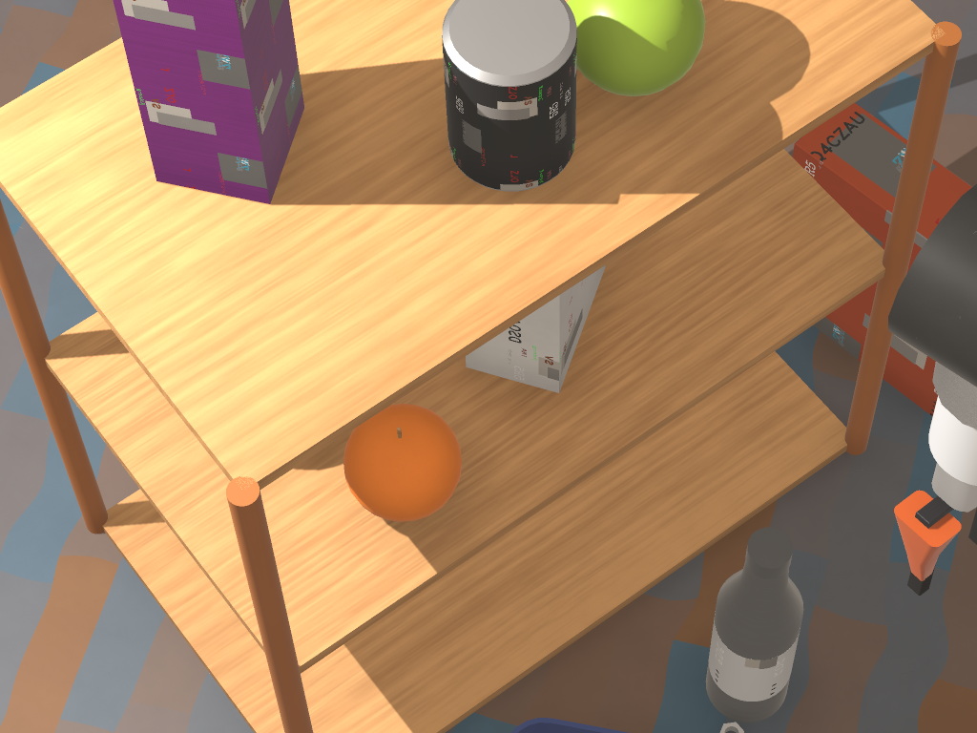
So how far away from us is the bottle located at [756, 632] in this picture?
1.7 m
How far is it from the point at [829, 261] over to the can located at [510, 90]?
0.4 m
Need the farther of the point at [829, 261] and the can located at [510, 90] from the camera.
The point at [829, 261]
Of the point at [816, 341] and the point at [597, 275], which one is farther from the camera?
The point at [816, 341]
Depth estimate for the point at [256, 465], please.
1.4 m
How far into the scene is the point at [332, 658], counting from the camera?
1.9 m
